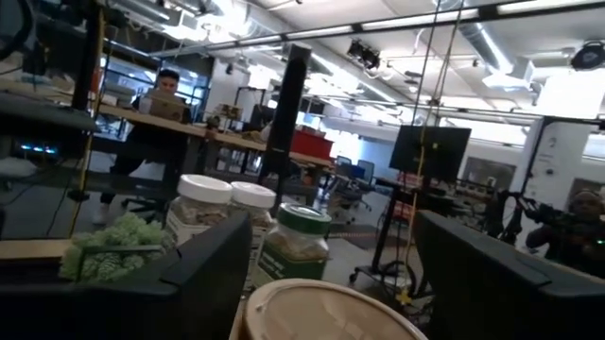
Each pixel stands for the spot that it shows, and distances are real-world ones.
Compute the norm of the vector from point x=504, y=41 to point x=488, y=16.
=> about 1.01 m
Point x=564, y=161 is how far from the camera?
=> about 3.79 m
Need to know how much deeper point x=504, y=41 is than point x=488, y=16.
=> about 0.76 m
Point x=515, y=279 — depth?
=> about 0.06 m
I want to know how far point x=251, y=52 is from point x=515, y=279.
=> about 5.47 m
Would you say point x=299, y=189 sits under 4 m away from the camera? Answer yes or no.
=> yes
